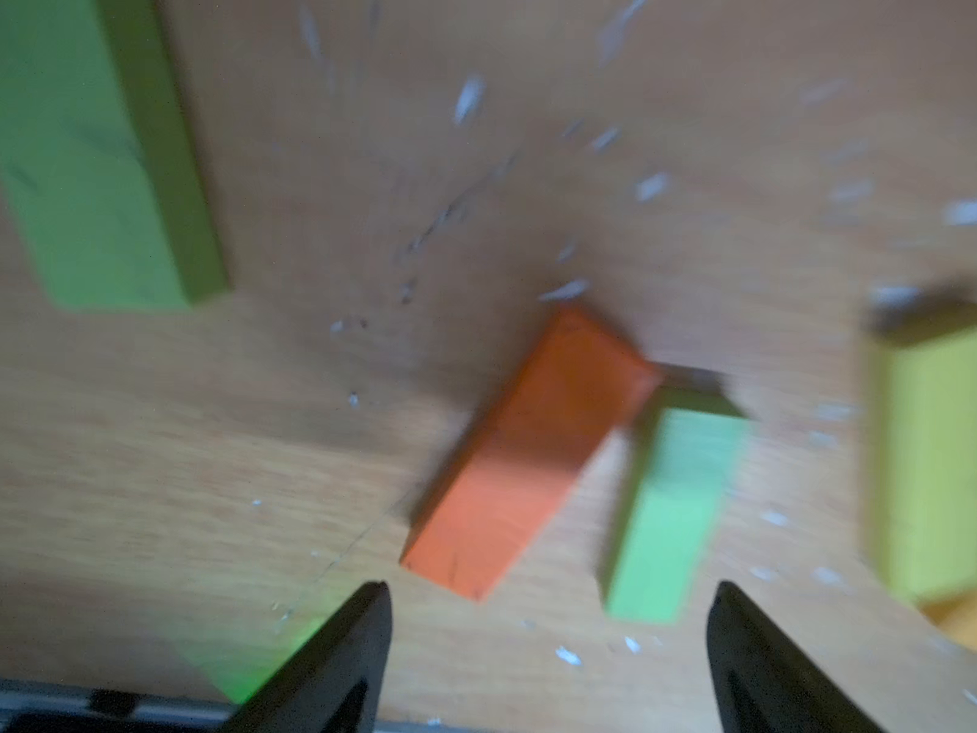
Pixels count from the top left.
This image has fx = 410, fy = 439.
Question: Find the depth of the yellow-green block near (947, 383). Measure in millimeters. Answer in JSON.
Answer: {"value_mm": 105}

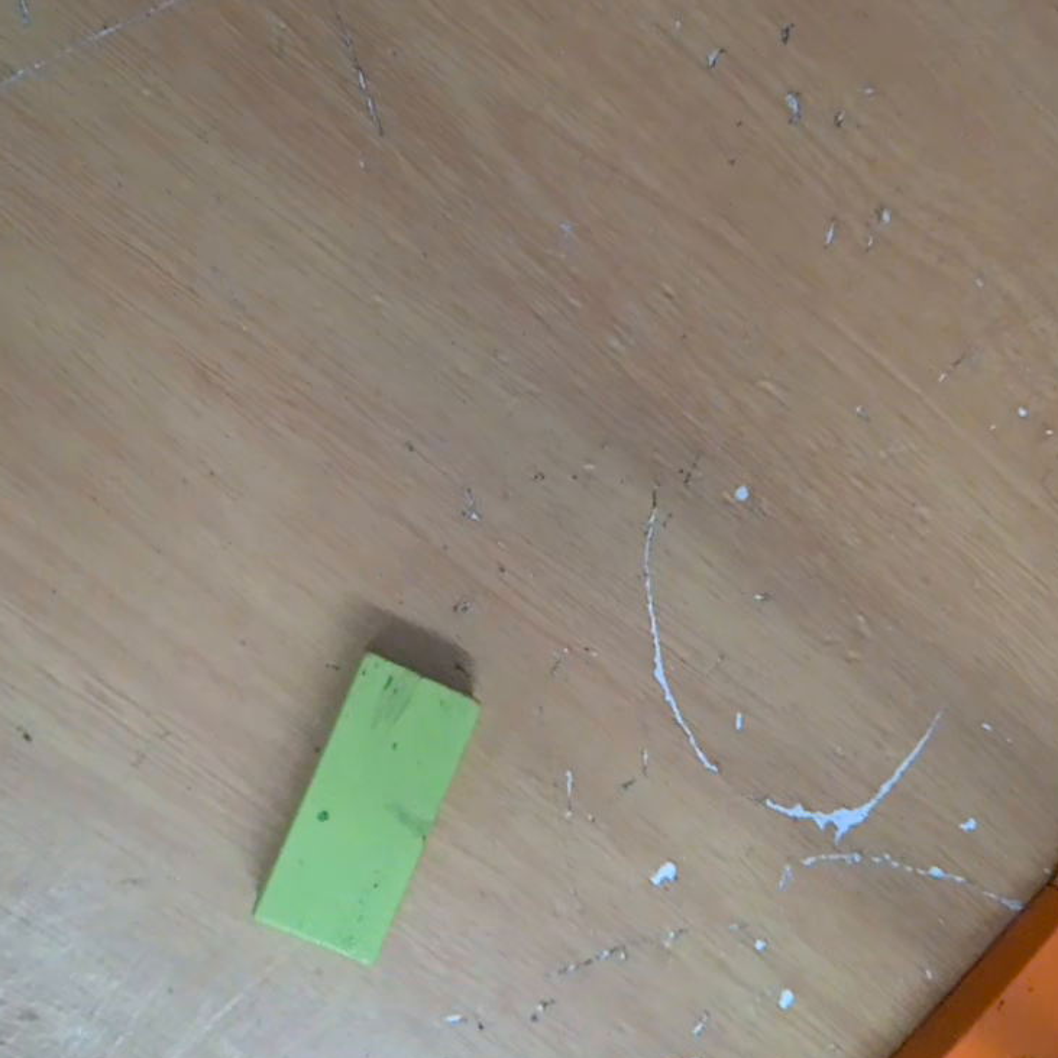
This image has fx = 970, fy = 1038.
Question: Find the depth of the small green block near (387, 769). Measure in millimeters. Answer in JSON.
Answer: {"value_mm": 224}

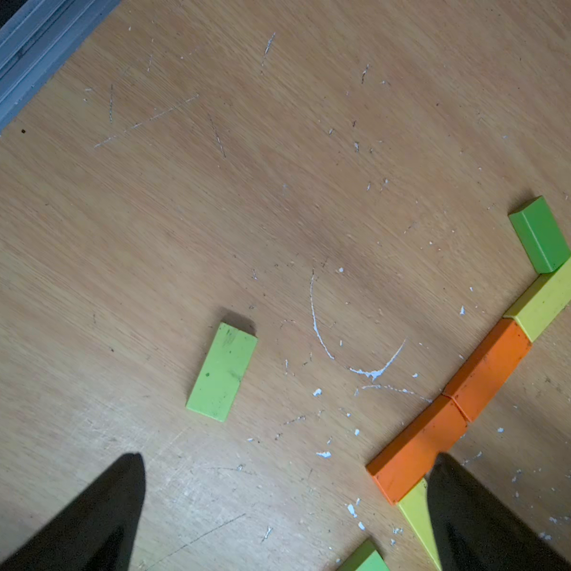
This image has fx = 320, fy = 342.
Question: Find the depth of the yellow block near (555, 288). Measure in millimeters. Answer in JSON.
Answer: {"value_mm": 297}

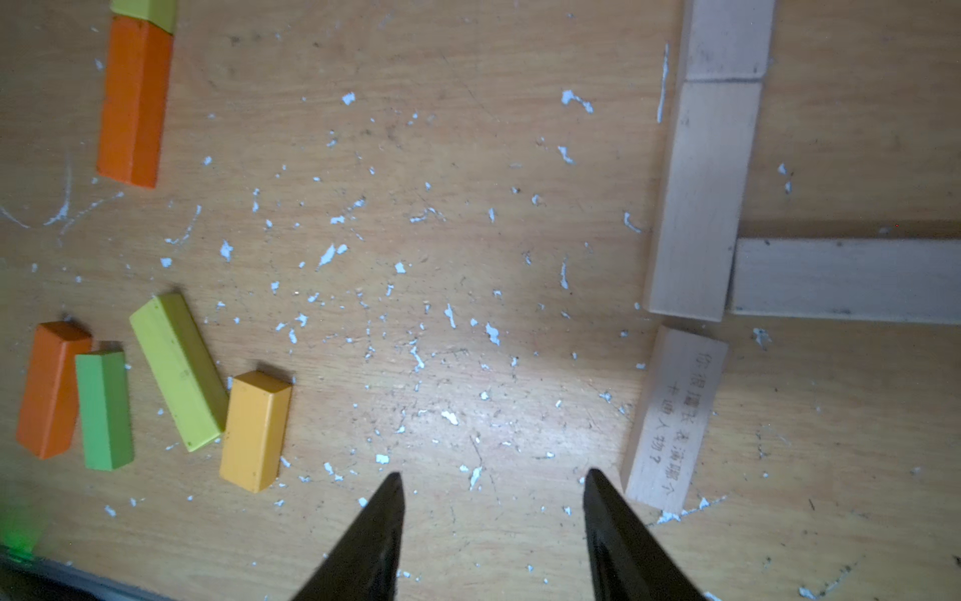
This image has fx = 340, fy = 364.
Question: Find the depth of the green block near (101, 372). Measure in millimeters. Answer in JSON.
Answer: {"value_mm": 223}

